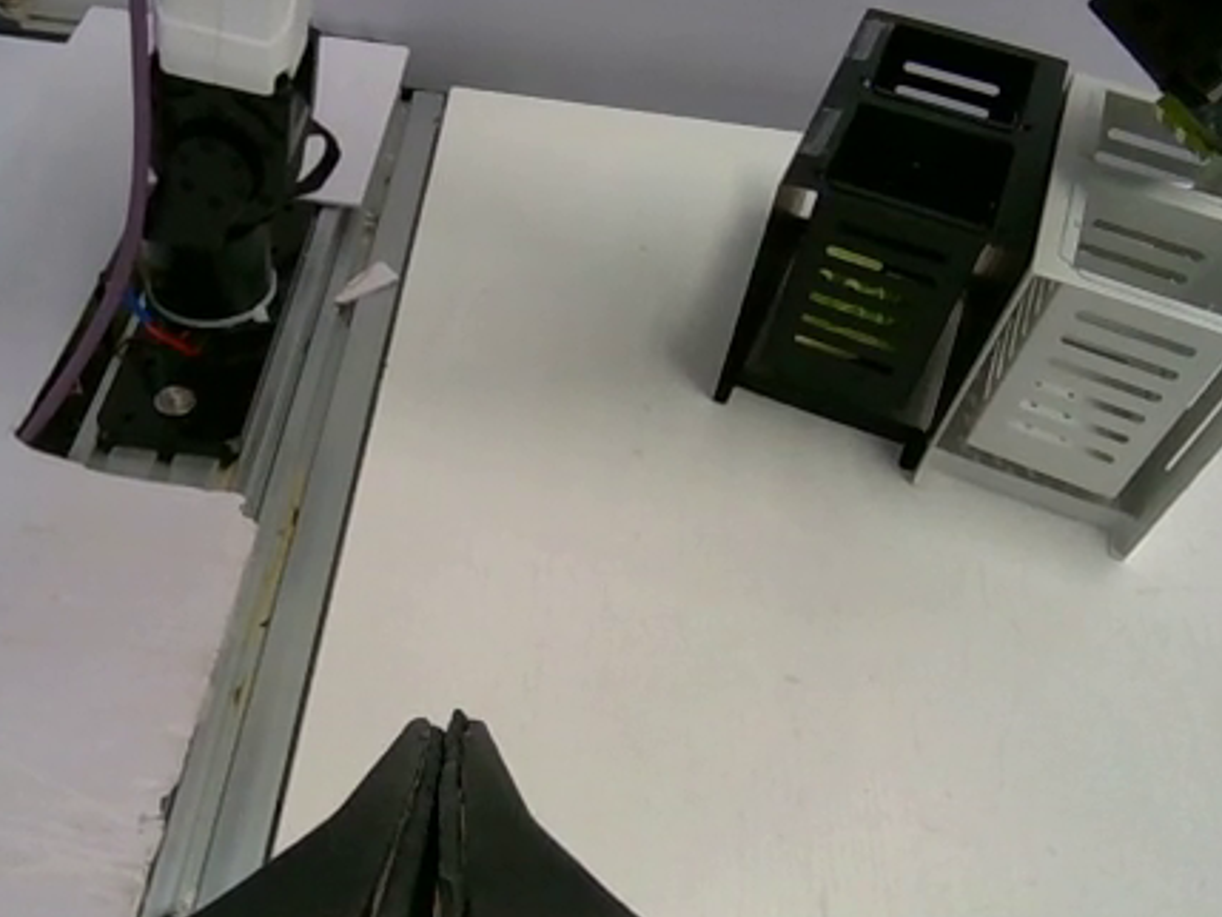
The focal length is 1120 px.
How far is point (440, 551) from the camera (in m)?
0.512
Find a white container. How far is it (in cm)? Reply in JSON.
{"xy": [1149, 328], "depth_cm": 45.9}
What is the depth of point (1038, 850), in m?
0.446
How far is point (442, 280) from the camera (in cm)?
62.9
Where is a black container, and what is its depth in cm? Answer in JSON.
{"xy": [901, 234], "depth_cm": 48.5}
